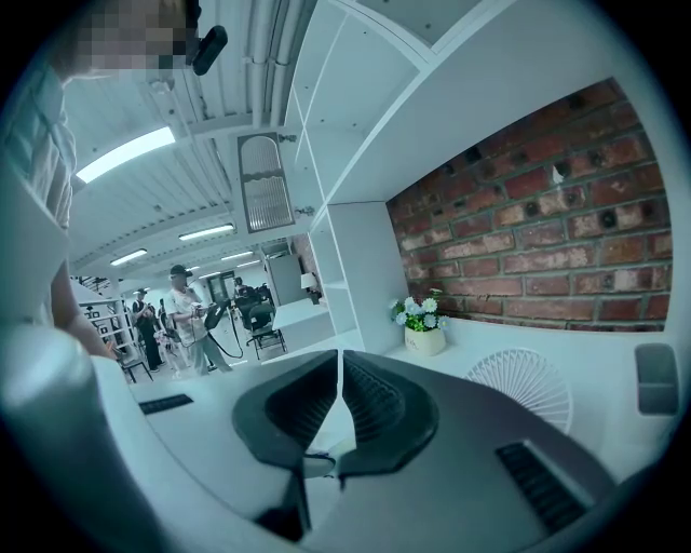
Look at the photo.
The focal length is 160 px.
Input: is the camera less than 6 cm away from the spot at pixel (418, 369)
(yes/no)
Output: No.
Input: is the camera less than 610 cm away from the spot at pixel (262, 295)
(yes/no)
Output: Yes.
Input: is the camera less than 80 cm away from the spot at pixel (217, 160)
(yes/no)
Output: No.
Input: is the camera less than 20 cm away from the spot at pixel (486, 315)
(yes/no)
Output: No.
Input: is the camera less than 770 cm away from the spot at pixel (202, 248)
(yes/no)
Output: Yes.
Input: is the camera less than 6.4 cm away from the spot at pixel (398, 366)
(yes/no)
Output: No.
